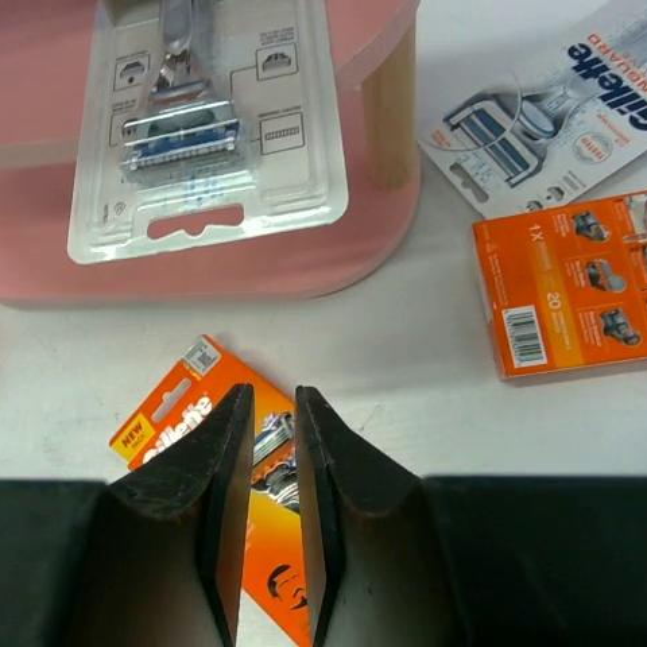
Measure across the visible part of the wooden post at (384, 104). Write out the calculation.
Physical size ≈ 2.9 cm
Endpoints: (365, 105), (414, 104)
Apparent size = √((414 - 365)² + (105 - 104)²) = 49 px
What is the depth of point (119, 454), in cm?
36.8
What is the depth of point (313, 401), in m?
0.126
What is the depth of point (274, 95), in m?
0.197
